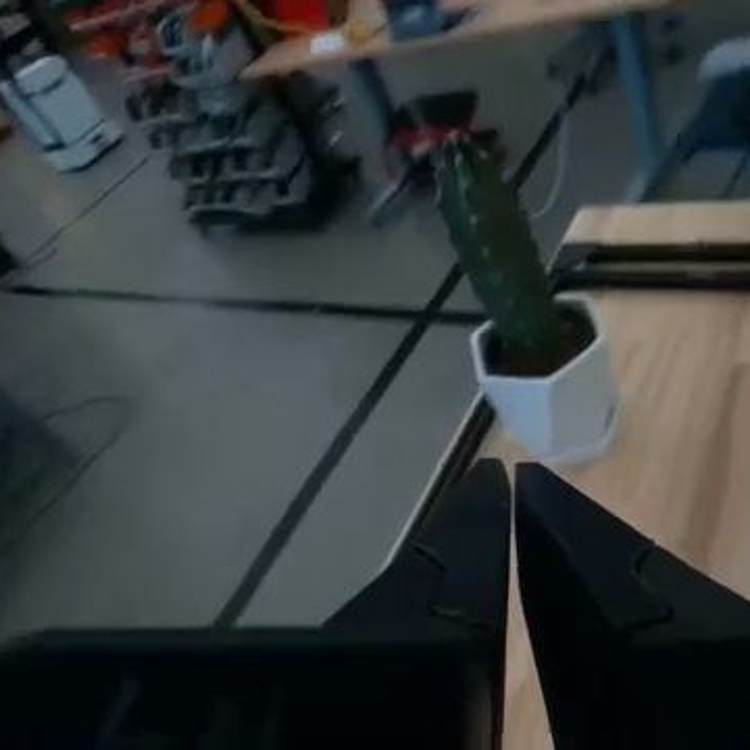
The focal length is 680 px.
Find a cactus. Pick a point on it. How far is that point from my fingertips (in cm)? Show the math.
Where the fingertips would meet: at (511, 499), depth ≈ 11.0 cm
Cactus: at (521, 323), depth ≈ 62.6 cm
Forward = object depth − fingertip depth = 62.6 − 11.0 = 51.6 cm
Right of the fingertips ≈ 5.8 cm
Down from the fingertips ≈ -7.2 cm
Total distance = √(forward² + right² + down²) = √(51.6² + 5.8² + (-7.2)²) = 52.4 cm
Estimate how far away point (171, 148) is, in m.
3.447
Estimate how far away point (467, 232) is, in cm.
55.4
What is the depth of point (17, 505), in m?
2.648
